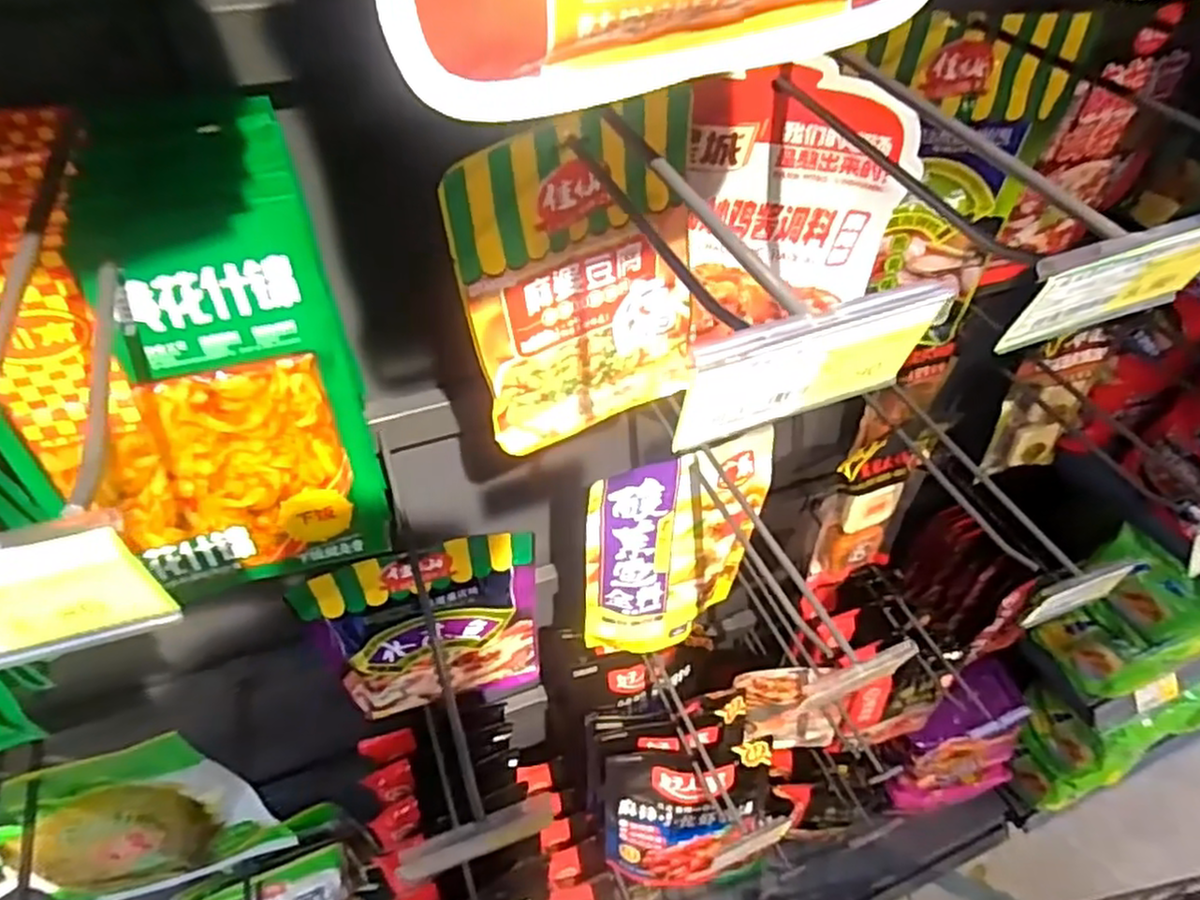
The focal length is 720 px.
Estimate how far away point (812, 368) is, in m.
0.207
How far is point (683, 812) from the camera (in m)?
0.761
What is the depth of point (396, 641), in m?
0.606
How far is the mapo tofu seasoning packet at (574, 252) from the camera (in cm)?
42.2
